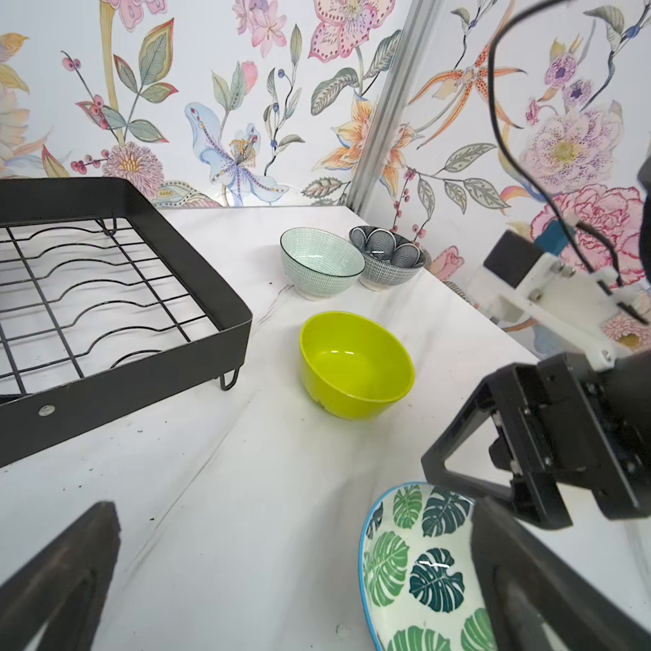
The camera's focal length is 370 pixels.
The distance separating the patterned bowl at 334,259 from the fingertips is 0.44 metres.
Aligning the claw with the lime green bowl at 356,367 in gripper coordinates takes 0.07 metres right and 0.13 metres down.
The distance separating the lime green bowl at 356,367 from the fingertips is 0.30 metres.
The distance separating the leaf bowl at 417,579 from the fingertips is 0.21 metres.
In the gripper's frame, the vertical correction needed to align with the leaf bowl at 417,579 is 0.17 metres down.
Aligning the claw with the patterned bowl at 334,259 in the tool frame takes 0.06 metres right and 0.07 metres down.
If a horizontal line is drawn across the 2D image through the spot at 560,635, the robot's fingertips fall above it.
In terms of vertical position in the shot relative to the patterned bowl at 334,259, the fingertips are further down.
